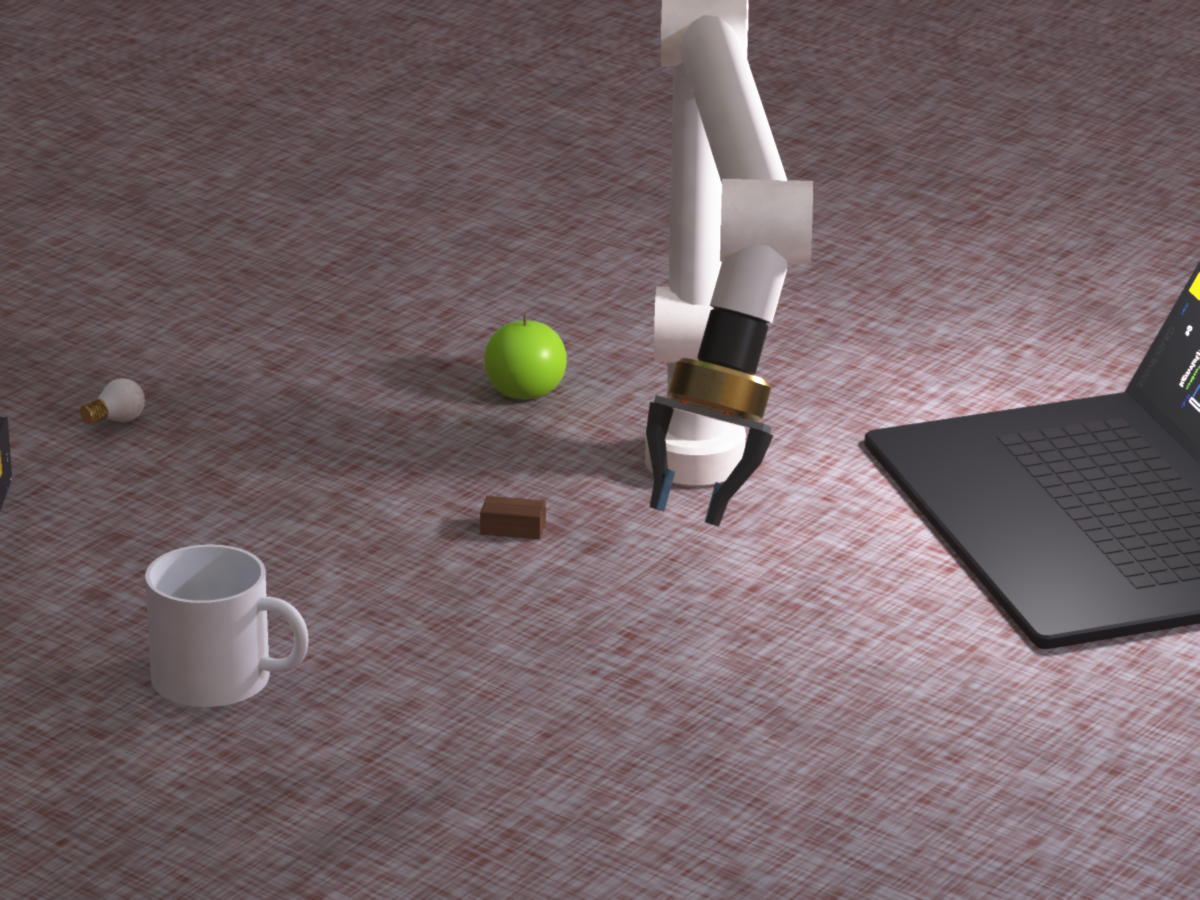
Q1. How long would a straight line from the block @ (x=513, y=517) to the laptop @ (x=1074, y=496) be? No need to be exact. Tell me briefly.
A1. Just about 0.4 m.

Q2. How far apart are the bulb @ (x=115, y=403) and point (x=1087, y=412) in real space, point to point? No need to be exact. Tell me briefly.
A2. About 0.8 m.

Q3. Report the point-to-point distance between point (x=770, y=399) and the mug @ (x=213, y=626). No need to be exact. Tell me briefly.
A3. About 0.7 m apart.

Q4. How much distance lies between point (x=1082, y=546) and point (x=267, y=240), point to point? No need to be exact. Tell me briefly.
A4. Just about 0.9 m.

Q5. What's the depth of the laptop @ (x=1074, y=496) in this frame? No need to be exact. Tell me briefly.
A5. Somewhere near 3.1 m.

